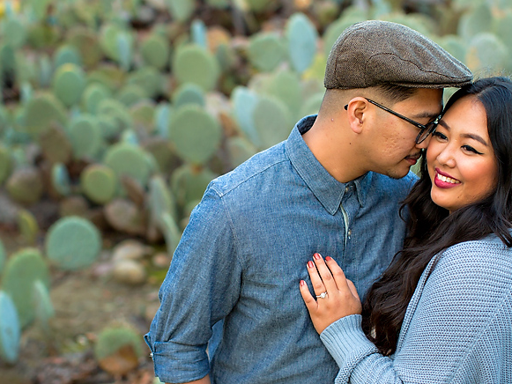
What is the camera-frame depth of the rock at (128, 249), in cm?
482.4
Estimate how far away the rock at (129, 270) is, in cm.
451.6
